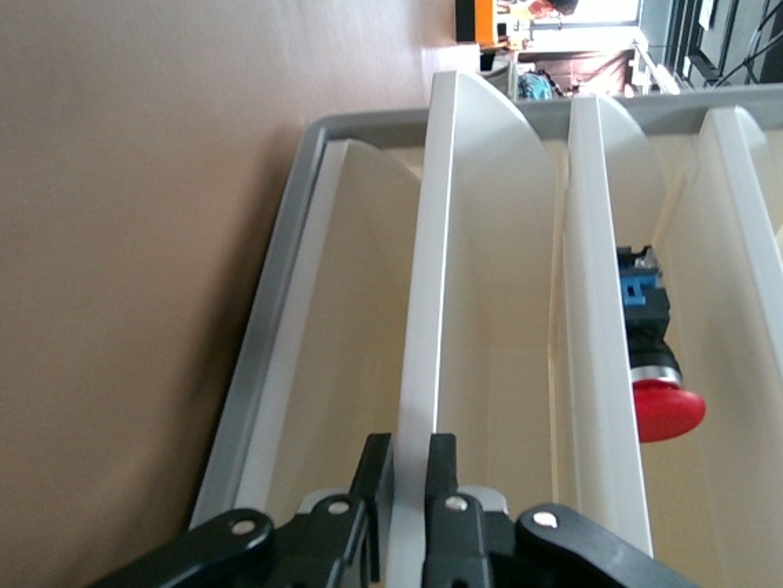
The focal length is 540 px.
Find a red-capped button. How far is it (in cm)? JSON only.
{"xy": [670, 409], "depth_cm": 20.0}
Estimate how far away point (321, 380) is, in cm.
25.6
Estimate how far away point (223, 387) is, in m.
0.229
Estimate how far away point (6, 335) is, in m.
0.129
